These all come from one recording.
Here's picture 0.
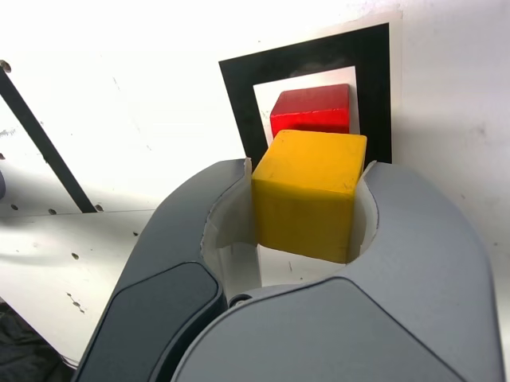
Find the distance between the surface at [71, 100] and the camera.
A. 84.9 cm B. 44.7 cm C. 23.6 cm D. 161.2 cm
C.
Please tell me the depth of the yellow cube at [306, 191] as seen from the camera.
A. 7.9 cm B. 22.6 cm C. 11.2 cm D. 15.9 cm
C.
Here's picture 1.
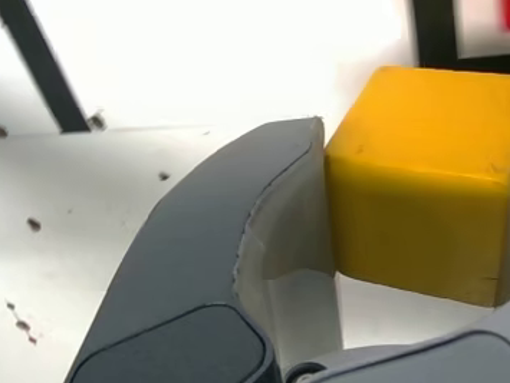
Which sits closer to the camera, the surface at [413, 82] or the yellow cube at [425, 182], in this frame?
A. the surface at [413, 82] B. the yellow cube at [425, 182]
B.
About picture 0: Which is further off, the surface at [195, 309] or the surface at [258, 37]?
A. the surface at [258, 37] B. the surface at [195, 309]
A.
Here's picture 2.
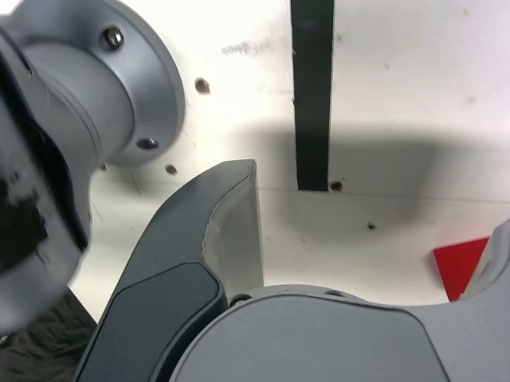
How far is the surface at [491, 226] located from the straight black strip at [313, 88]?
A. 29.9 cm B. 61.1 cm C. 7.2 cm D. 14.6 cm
D.
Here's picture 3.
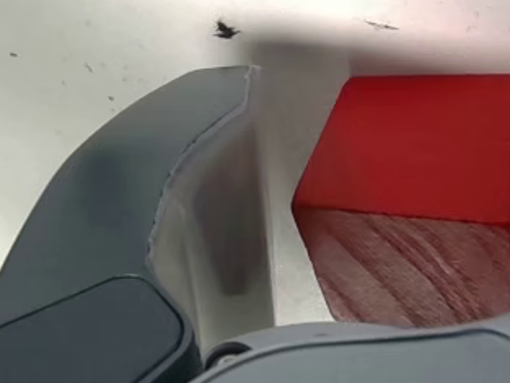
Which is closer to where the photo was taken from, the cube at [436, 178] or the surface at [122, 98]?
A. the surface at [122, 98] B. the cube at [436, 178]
B.
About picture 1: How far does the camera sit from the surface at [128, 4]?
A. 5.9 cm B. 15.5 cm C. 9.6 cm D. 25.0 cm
D.
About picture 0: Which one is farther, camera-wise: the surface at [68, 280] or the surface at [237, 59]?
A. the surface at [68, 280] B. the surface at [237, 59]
A.
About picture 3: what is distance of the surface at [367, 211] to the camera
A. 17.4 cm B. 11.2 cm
B.
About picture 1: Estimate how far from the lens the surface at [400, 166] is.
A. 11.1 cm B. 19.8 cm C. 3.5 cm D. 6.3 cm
A.
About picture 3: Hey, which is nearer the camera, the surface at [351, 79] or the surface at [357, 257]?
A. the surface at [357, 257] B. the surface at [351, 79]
A.
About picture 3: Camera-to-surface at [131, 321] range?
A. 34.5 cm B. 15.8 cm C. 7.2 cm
C.
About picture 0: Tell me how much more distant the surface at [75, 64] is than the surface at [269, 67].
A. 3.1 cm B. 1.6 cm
A.
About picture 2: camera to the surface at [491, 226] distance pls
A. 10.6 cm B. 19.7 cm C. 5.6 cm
B.
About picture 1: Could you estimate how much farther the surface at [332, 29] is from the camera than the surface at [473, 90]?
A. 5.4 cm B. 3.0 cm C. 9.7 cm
C.
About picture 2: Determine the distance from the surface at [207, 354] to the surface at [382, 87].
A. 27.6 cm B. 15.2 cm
B.
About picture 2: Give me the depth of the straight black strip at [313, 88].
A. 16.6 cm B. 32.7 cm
A.
